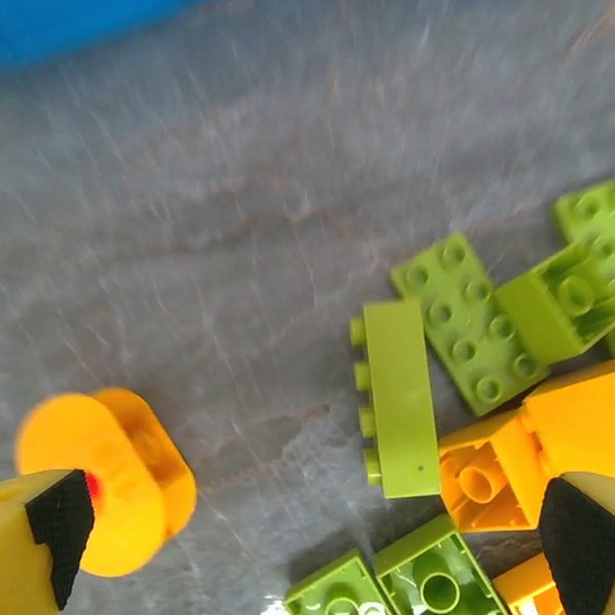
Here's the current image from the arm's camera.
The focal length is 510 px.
If a pointer landed on the lime green brick near <397, 417> when it was meant for the orange brick near <493, 479>, which direction would correct it, left or right? Answer in JSON.
=> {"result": "right"}
If a laser pointer's dot moved from the orange brick near <493, 479> to the lime green brick near <397, 417> on a screen displaying this picture, would it travel right or left? Answer in JSON.
=> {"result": "left"}
